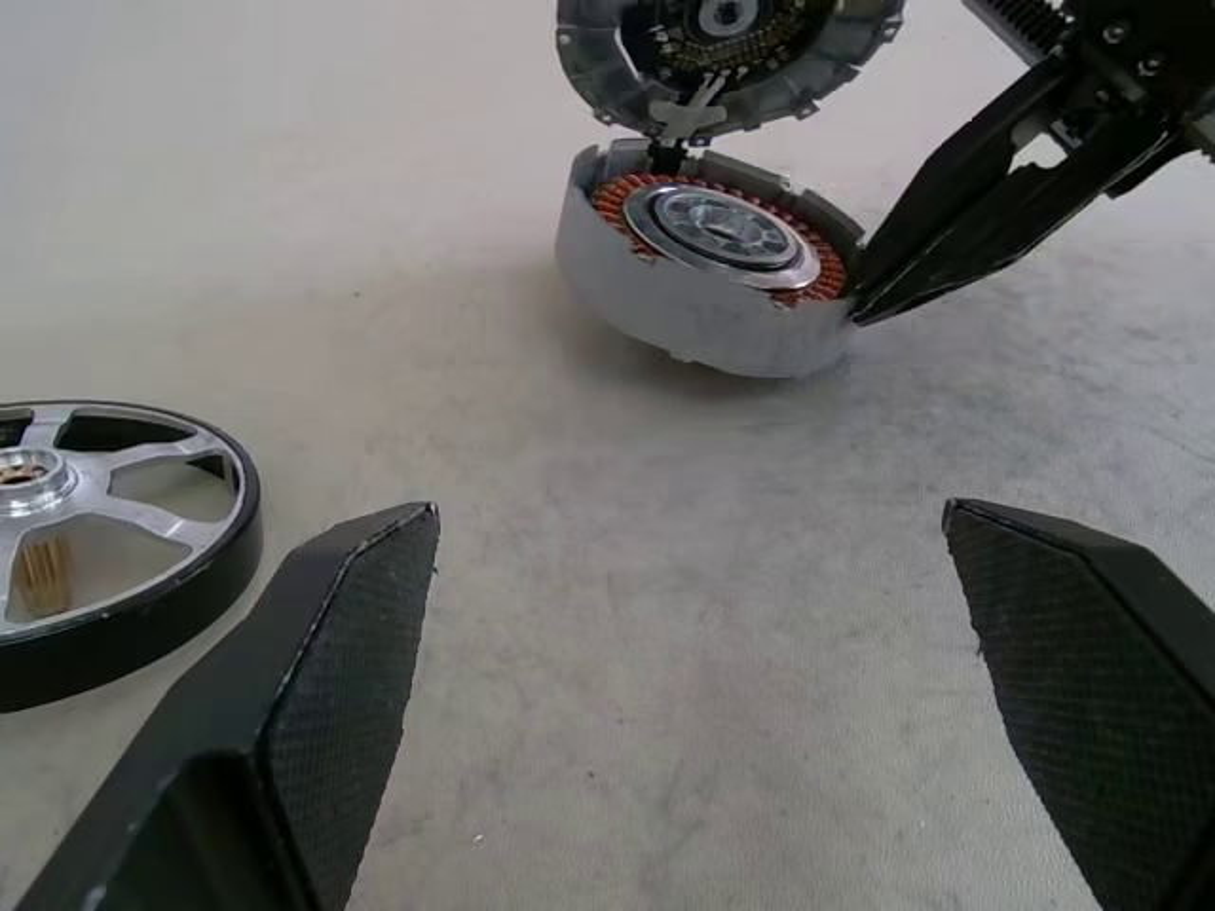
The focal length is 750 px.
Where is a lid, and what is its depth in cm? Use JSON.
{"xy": [680, 71], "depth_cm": 16.9}
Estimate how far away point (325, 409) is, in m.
0.17
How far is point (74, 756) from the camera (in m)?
0.11
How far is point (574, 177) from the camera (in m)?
0.18
